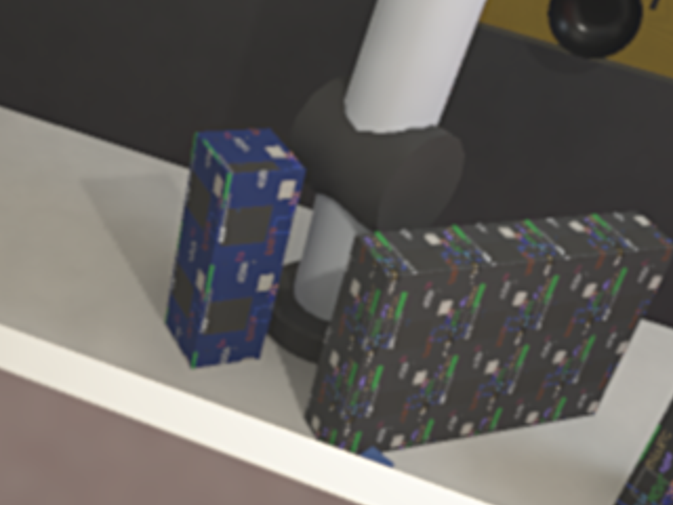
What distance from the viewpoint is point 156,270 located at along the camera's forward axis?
3.626 feet

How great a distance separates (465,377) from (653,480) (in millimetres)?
176

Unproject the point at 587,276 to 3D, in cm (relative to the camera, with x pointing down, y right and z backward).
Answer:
(2.1, 20.9, -93.3)

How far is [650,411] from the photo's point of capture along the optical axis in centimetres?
109.5

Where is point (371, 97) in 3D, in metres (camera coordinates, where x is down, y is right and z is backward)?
(-0.130, 0.028, -0.932)

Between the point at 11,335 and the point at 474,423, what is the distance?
677 mm

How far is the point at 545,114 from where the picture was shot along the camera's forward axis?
4.454ft

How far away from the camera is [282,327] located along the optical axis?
1030mm

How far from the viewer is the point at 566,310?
37.30 inches

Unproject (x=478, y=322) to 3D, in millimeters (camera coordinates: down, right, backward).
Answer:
(58, 116, -903)

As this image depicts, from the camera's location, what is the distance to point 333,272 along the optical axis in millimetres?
1011

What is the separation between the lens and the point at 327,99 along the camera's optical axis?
97.1 cm

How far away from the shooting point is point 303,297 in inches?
41.13

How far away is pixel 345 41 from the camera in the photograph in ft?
4.51
